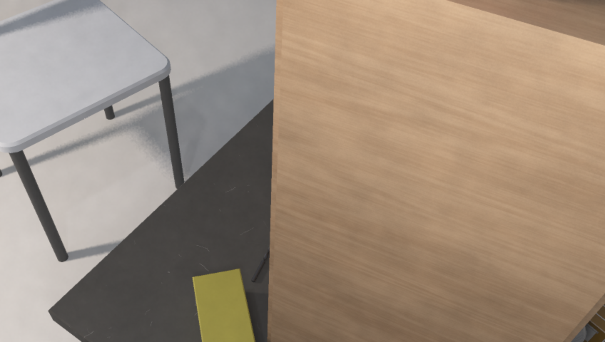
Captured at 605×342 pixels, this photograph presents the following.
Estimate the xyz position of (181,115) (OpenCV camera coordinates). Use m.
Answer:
(-0.396, -0.184, 2.012)

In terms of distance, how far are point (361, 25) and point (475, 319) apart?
0.277 meters

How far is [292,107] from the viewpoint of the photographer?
0.415 metres

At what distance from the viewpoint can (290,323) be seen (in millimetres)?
645

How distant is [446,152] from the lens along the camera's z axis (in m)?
0.385

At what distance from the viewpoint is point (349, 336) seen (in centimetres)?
61.1

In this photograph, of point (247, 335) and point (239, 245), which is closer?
point (247, 335)

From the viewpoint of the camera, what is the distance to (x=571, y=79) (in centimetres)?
31.5

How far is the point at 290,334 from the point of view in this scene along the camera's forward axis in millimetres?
663

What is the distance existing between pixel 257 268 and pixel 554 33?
1.903 feet

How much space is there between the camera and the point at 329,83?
0.385 m

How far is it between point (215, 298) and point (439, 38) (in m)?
0.486

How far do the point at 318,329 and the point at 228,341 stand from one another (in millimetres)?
121

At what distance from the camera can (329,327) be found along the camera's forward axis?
61.5 cm

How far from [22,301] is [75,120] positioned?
523 mm

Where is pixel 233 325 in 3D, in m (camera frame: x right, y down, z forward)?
(-0.079, 0.178, 0.703)

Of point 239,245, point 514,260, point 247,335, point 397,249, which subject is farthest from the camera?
point 239,245

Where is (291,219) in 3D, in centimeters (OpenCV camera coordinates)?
(-0.9, 4.0, 50.8)

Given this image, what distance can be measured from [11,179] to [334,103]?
1658 mm

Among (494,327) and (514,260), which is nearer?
(514,260)

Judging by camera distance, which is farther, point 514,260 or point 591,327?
point 591,327

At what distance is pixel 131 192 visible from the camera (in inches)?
70.69

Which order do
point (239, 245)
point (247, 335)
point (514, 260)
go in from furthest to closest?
point (239, 245), point (247, 335), point (514, 260)
